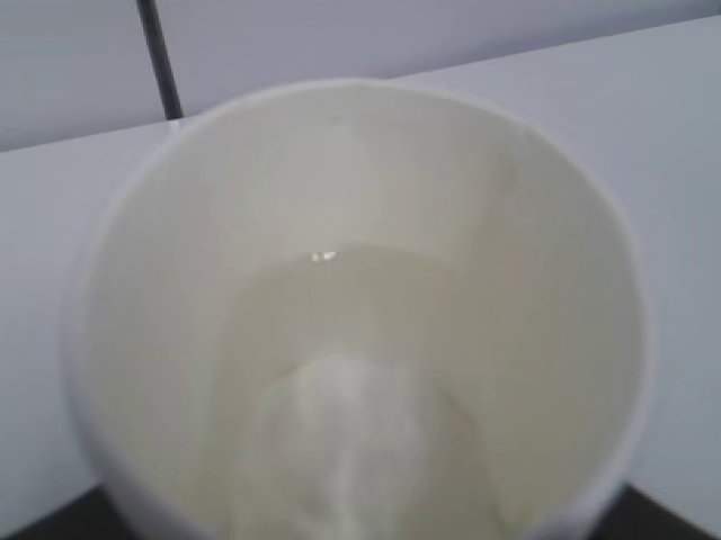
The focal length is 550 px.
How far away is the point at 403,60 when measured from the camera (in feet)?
1.041

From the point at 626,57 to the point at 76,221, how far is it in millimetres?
300

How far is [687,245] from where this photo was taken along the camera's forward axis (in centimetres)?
18.7

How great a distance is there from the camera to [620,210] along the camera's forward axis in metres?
0.202

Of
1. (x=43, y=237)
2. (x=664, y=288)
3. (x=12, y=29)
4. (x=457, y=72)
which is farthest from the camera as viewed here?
(x=457, y=72)

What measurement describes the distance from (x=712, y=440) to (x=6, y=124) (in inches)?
11.59

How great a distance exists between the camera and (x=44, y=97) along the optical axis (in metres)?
0.255

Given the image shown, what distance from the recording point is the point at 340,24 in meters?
0.290

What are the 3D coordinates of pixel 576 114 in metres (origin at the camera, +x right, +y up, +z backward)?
(0.103, 0.066, -0.267)

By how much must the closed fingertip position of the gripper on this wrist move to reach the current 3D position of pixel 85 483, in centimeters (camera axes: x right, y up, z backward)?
(-6.4, -2.1, -0.6)

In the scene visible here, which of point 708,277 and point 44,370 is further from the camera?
point 708,277

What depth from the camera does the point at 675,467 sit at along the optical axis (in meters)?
0.126

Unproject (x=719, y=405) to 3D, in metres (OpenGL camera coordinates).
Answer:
(0.089, -0.038, -0.138)

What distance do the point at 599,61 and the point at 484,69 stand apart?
6.7cm

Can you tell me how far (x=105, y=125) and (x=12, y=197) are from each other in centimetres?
6.6

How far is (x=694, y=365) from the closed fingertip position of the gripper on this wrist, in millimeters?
90

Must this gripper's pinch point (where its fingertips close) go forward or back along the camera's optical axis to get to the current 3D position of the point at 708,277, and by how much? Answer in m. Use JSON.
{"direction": "forward", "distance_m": 0.054}

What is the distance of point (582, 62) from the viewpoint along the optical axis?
31.8 centimetres

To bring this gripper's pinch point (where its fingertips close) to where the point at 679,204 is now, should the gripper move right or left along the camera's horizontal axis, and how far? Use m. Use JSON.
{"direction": "right", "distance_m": 0.115}

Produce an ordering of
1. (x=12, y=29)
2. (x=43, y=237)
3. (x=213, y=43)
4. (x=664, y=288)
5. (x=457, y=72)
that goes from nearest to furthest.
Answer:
(x=664, y=288), (x=43, y=237), (x=12, y=29), (x=213, y=43), (x=457, y=72)

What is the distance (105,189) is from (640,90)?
260 mm

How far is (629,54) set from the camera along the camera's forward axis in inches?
12.84

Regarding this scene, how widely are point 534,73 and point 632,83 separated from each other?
0.050 metres

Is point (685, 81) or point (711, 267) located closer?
point (711, 267)

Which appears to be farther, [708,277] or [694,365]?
[708,277]

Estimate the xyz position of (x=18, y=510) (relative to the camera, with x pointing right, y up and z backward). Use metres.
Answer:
(-0.075, -0.057, -0.122)

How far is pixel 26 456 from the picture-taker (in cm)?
13.2
